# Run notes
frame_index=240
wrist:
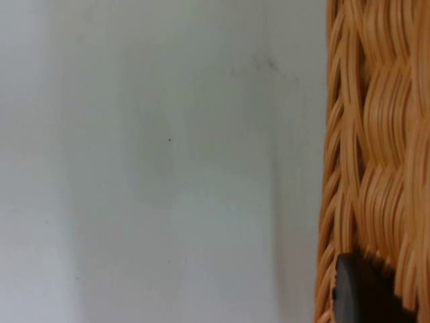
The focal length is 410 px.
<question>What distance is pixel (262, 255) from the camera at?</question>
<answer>about 24.7 cm</answer>
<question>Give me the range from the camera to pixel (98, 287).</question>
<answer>about 21.1 cm</answer>
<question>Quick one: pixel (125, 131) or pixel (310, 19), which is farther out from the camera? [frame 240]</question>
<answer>pixel (310, 19)</answer>
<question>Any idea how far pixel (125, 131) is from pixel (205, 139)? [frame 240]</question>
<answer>about 4.4 cm</answer>
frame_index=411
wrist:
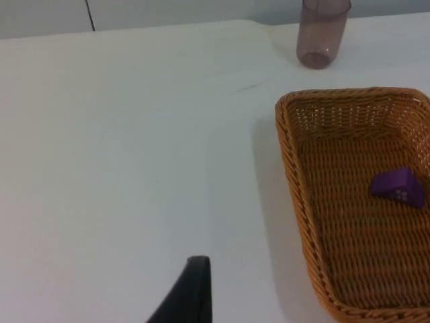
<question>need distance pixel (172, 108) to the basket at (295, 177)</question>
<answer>about 24.9 cm</answer>
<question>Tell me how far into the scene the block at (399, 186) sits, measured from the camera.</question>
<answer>about 47.1 cm</answer>
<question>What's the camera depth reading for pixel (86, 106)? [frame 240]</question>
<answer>about 20.2 cm</answer>
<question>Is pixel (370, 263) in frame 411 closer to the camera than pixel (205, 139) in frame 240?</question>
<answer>no</answer>
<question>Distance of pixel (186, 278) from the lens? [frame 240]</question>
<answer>about 23.1 cm</answer>
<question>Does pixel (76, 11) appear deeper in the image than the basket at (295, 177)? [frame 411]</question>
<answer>yes</answer>
